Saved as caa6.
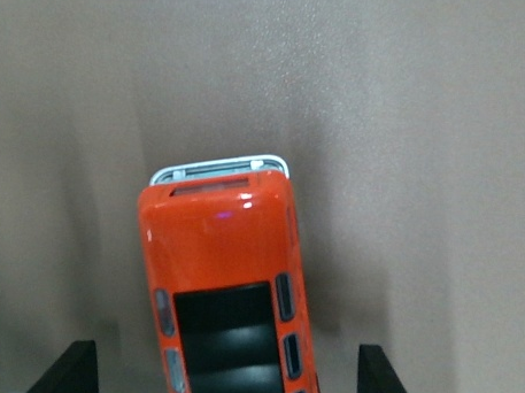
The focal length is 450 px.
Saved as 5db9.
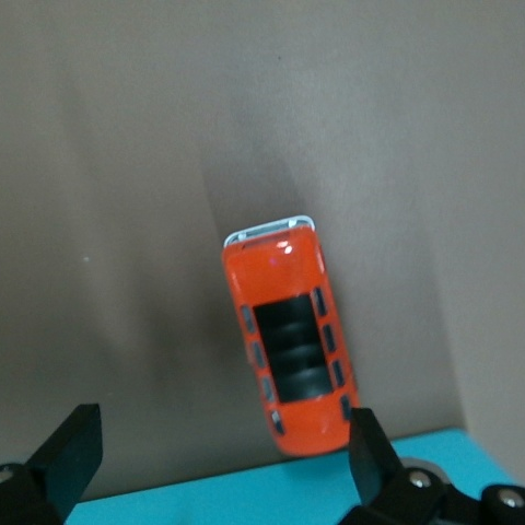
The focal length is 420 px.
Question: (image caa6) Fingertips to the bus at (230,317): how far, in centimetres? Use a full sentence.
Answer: Measured at the fingertips, my distance to the bus at (230,317) is 4.2 centimetres.

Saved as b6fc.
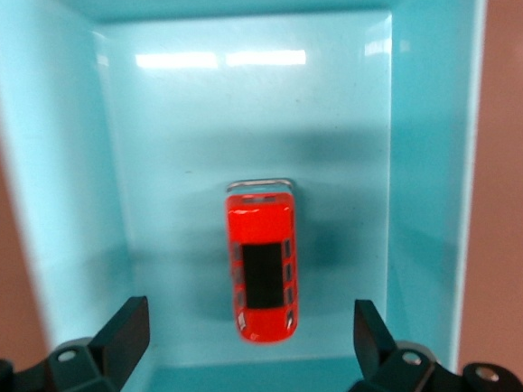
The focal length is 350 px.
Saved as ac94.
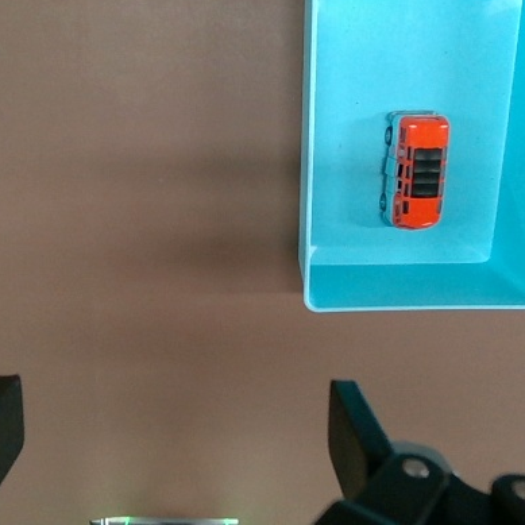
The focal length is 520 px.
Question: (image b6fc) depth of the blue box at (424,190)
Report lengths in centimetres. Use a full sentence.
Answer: The blue box at (424,190) sits 23.4 centimetres from the camera.

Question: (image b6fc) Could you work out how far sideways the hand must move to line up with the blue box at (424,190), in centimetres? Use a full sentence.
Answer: I need to move sideways to line up with the blue box at (424,190), and the move is 11.0 centimetres to the right.

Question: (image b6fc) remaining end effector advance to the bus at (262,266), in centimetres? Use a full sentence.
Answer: The approach depth from the fingertips to the bus at (262,266) is about 7.5 centimetres.

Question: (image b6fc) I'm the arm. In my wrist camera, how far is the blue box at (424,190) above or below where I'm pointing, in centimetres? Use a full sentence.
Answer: The vertical component of the blue box at (424,190)'s offset from the gripper axis, in the wrist image, is 4.5 centimetres up.

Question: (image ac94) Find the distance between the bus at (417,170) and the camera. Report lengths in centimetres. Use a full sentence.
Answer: The photo places the bus at (417,170) at a depth of 51.4 centimetres.

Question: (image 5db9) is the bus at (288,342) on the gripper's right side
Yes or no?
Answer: yes

